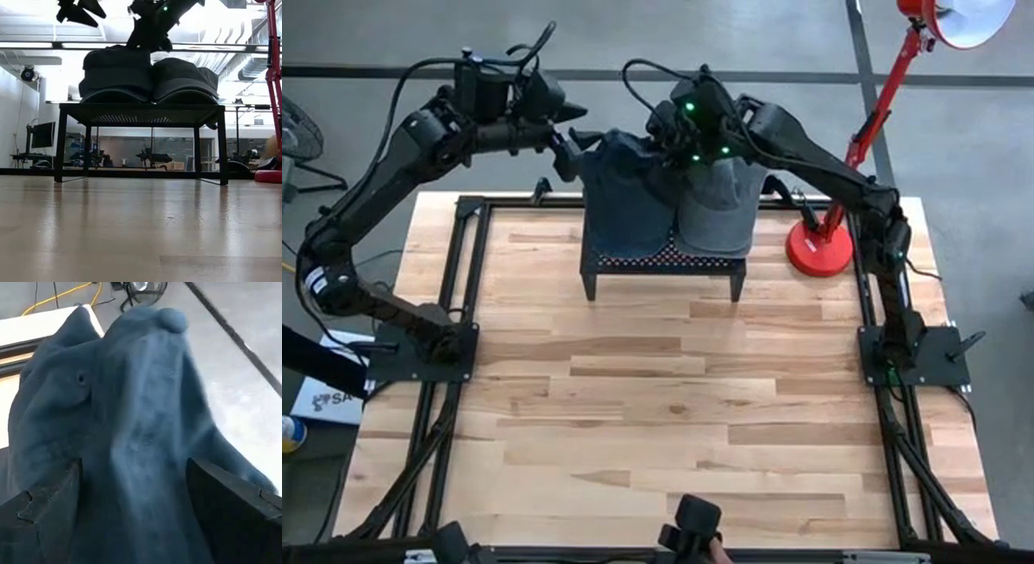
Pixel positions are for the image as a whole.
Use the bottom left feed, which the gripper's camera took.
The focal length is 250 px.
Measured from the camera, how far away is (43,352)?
5.24 inches

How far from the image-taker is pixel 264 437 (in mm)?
1551

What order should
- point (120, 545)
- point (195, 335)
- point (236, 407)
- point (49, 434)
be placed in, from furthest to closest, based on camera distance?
point (195, 335) → point (236, 407) → point (49, 434) → point (120, 545)

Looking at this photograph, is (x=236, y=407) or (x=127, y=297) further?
(x=127, y=297)

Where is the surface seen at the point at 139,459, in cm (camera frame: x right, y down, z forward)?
(-0.1, 1.4, 9.9)

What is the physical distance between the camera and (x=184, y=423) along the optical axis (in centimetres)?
11.2

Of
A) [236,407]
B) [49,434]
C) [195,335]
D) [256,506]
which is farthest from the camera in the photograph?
[195,335]

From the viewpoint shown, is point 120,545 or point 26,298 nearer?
point 120,545

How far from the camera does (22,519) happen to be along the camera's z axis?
55 mm

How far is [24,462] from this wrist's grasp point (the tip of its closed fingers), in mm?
57

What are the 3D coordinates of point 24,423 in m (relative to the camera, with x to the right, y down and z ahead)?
(-0.058, 0.000, 0.120)

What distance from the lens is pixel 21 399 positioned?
134 mm

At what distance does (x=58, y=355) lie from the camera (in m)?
0.12

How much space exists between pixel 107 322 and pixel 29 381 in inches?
76.20

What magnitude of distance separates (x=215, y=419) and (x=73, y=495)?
1551 millimetres

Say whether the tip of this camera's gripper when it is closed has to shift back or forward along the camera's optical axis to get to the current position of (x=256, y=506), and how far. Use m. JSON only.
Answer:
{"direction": "back", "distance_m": 0.042}

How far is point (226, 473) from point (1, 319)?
217.5cm

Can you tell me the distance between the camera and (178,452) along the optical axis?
109mm

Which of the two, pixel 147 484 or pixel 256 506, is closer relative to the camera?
pixel 256 506

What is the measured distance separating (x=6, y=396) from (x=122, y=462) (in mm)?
469

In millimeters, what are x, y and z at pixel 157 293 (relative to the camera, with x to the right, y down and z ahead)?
(125, -1000, 1976)

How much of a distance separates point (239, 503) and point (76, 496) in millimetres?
54

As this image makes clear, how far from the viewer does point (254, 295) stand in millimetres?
2330

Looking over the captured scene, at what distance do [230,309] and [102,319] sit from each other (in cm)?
107.4

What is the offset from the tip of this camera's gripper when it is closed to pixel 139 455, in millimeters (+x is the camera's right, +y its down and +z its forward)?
(0, -6, -10)

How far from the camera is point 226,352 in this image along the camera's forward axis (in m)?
1.90

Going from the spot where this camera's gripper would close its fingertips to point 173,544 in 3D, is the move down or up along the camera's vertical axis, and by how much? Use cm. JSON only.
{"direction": "down", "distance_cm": 2.5}
